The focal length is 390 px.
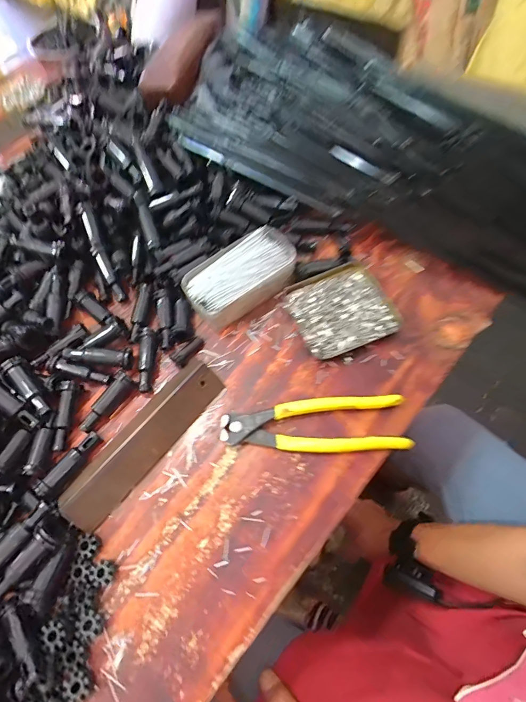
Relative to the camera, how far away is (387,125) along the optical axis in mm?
432

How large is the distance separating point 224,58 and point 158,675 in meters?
0.65

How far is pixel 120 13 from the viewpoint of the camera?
631 millimetres

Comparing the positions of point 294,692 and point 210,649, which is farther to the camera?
point 294,692

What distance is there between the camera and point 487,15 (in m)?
0.96

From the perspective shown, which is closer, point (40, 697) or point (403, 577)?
point (40, 697)

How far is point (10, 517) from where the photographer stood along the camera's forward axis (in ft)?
1.10

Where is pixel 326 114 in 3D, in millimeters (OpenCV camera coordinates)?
(74, -275, 447)

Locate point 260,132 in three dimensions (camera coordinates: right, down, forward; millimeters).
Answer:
(-3, -261, 460)

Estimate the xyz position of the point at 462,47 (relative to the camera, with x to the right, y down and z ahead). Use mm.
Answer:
(555, -843, 1072)

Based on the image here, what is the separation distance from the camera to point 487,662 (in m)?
0.43

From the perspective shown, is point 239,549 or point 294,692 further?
point 294,692

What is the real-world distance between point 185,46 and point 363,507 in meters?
0.69

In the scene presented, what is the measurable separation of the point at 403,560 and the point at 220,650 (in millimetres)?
310

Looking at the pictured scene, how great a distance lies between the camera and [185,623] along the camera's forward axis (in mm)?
303

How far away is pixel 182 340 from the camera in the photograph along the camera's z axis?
1.365 ft

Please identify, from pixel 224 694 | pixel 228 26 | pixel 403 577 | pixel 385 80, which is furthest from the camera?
pixel 228 26

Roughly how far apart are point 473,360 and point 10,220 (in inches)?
40.61

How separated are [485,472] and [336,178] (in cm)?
44.5

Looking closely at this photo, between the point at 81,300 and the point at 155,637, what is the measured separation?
0.33 meters

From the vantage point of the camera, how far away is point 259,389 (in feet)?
1.26

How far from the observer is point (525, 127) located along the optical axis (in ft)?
1.36

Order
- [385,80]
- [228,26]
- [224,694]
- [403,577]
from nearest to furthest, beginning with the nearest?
[224,694] < [385,80] < [403,577] < [228,26]
